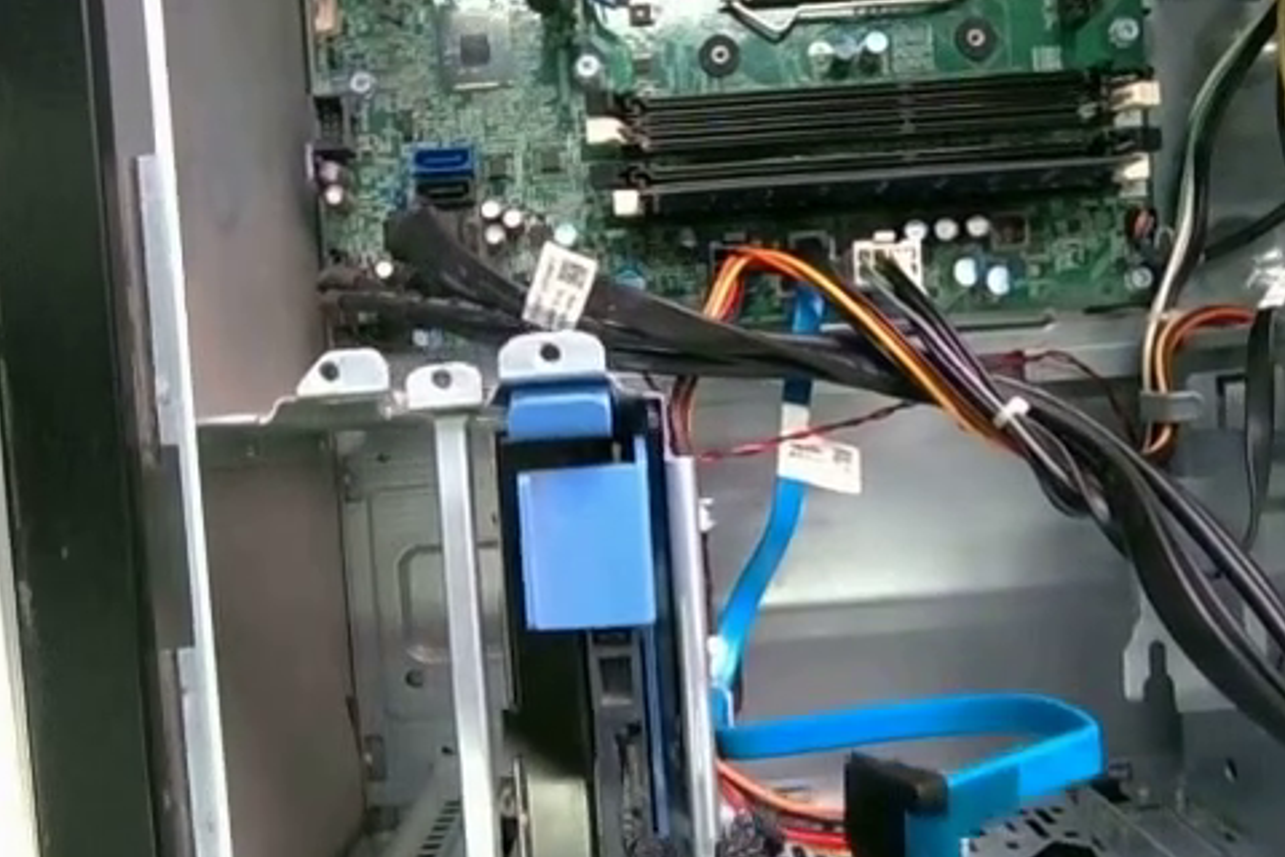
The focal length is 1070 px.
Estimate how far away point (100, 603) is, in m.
0.158
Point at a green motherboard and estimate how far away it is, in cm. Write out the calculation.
Position in the image: (432, 52)
Edge pixels: (311, 61), (1144, 61)
Span in pixels = 1144 − 311 = 833 px
Actual span ≈ 24.2 cm
Distance = focal length × actual span ÷ span in pixels = 1070 × 24.2 ÷ 833 = 31.1 cm
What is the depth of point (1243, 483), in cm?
25.3
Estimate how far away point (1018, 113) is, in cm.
30.2
